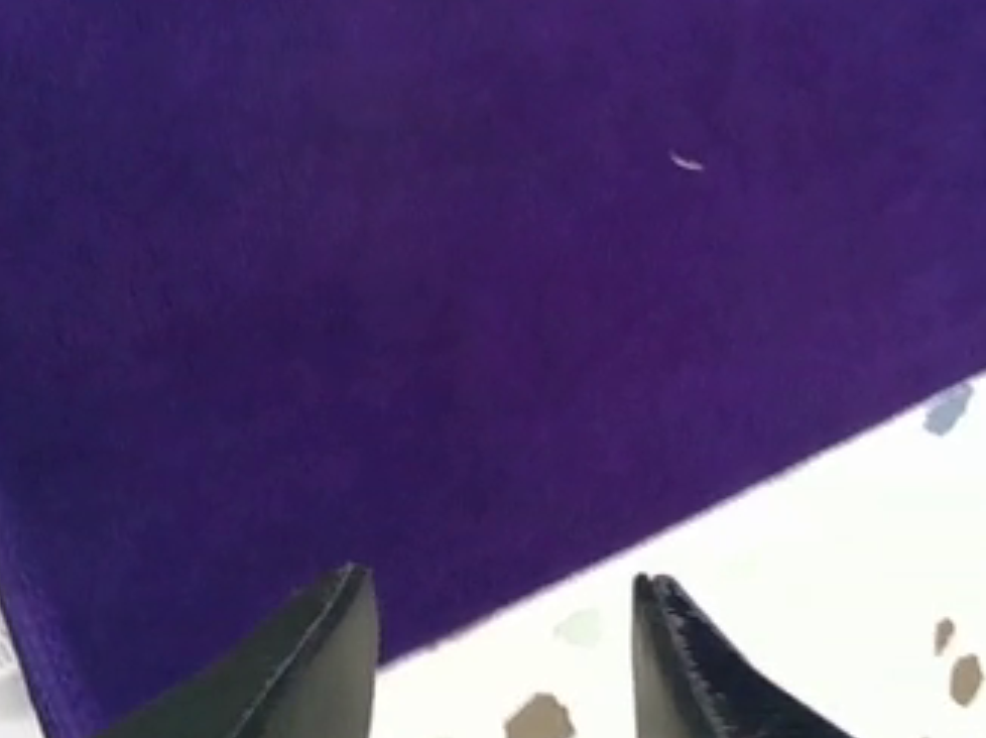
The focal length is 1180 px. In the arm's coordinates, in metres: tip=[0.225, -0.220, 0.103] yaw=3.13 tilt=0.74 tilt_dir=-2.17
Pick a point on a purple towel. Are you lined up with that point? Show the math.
Purple towel: at (440, 207)
Spot straight below the gripper: (299, 419)
Gap right in the picture ≈ 0.030 m
Gap up in the picture ≈ 0.040 m
Picture right, in the arm's axes = (cos(yaw), sin(yaw)) = (cos(3.13), sin(3.13)) = (-1.000, 0.012)
Picture up, in the arm's axes = (-sin(yaw), cos(yaw)) = (-0.012, -1.000)
Move = gap right · picture right + gap up · picture up = 0.030 · (-1.000, 0.012) + 0.040 · (-0.012, -1.000) = (-0.030, -0.040) m
New position = tip + move = (0.225, -0.220) + (-0.030, -0.040) = (0.195, -0.260) m
Distance to move = √((-0.030)² + (-0.040)²) = 0.050 m
Lined up (within 0.02 m)? 0.050 ≥ 0.02, so no
